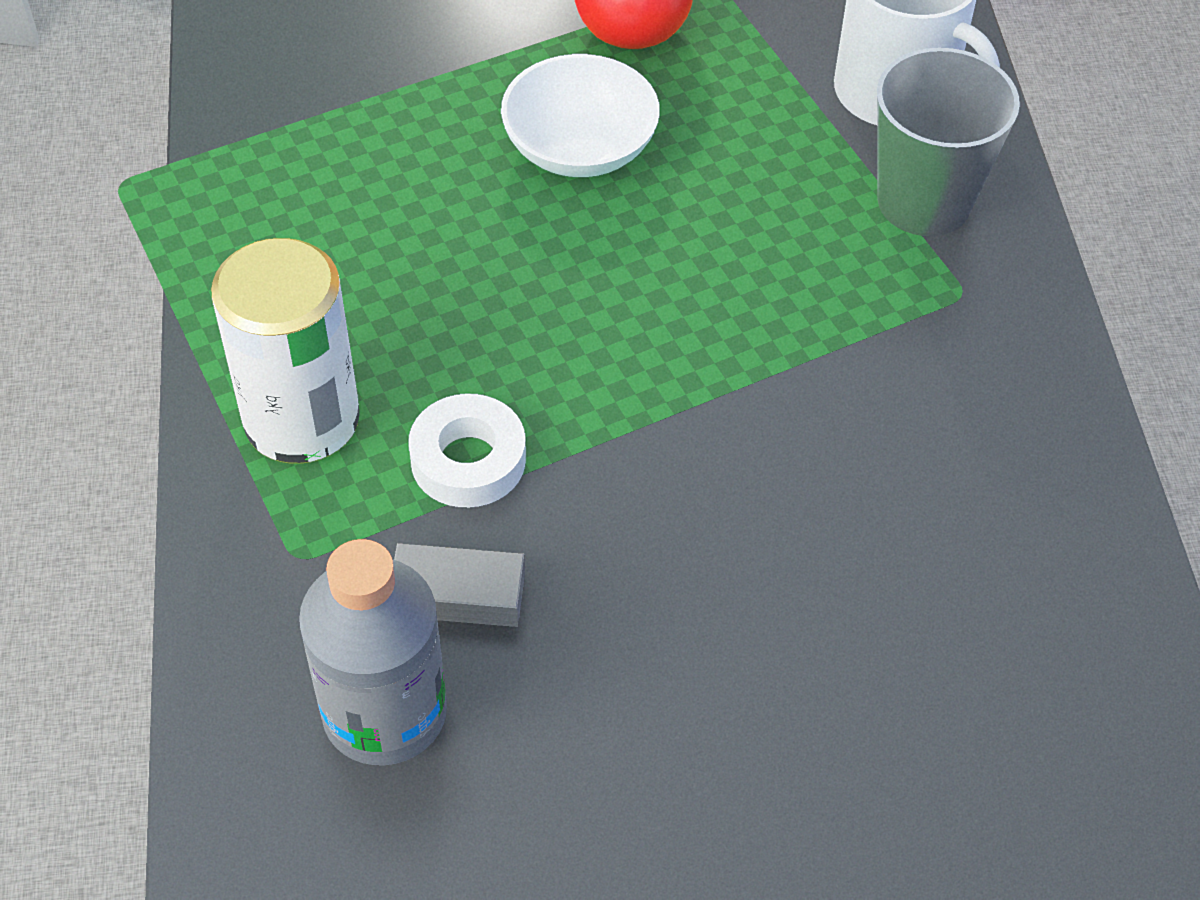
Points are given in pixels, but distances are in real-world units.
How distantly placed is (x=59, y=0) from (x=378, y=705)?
6.009 feet

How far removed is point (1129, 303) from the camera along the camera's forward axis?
85.24 inches

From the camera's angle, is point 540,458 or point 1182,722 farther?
point 540,458

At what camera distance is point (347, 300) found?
43.57 inches

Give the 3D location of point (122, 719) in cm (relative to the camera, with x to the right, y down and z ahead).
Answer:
(-47.5, 26.8, 183.1)

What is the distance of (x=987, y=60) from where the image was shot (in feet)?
3.629

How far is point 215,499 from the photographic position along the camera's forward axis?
1022mm

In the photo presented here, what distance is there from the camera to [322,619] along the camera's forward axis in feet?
2.797

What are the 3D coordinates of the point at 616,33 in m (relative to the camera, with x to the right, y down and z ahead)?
(0.011, -0.272, 1.201)

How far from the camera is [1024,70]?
2394 mm

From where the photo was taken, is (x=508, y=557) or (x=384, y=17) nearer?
(x=508, y=557)

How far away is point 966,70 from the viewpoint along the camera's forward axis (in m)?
1.116

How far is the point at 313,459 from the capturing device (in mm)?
1031

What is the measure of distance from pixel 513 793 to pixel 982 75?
519mm

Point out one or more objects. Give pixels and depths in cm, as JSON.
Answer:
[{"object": "cup", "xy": [945, 113], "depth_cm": 114.1}, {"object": "can", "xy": [287, 349], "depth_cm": 95.0}]

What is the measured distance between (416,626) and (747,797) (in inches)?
7.66

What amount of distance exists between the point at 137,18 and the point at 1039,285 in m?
1.643

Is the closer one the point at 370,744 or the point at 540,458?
the point at 370,744
